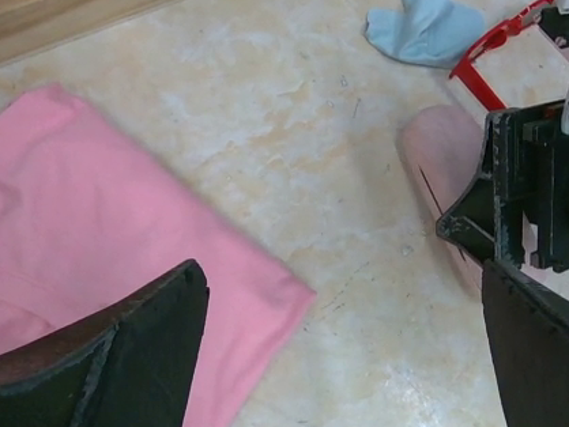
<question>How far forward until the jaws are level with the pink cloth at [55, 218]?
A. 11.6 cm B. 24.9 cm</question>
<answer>A. 11.6 cm</answer>
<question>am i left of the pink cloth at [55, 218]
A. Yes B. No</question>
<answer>B. No</answer>
